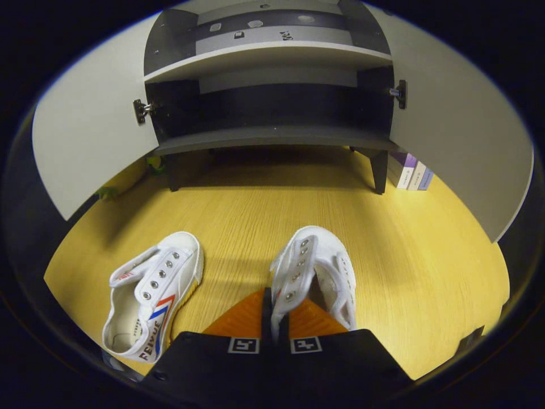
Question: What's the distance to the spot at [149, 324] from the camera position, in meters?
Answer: 0.111 meters.

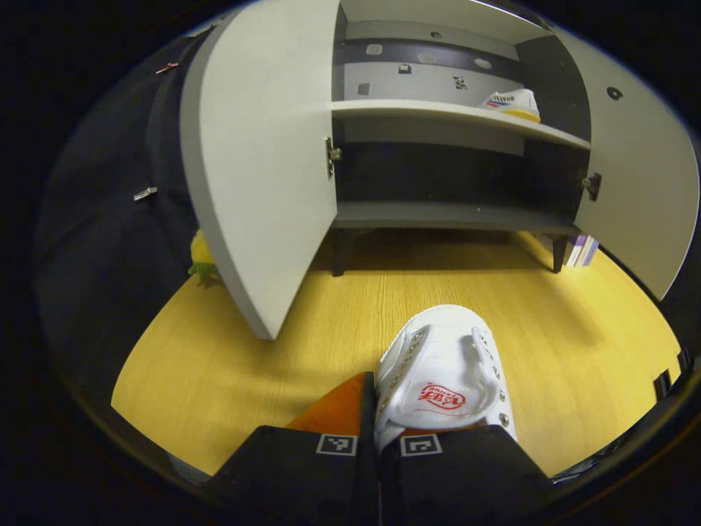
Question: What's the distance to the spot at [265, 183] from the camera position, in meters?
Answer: 0.135 meters.

